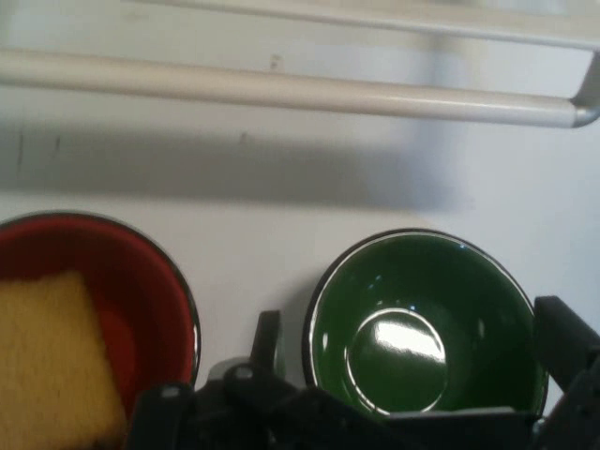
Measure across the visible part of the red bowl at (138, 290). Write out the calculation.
Actual size ≈ 13.0 cm
Opposite edges: (35, 214), (191, 383)
Size in pixels = √((191 − 35)² + (383 − 214)²) = 230 px
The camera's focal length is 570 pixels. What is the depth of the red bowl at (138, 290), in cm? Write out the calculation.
Depth = focal length × actual size ÷ size in pixels = 570 × 13.0 ÷ 230 = 32.2 cm
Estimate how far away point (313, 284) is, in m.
0.42
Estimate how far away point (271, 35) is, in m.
0.48
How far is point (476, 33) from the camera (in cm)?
29.3
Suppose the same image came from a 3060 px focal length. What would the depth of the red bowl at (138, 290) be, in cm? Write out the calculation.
Depth = focal length × actual size ÷ size in pixels = 3060 × 13.0 ÷ 230 = 173.0 cm
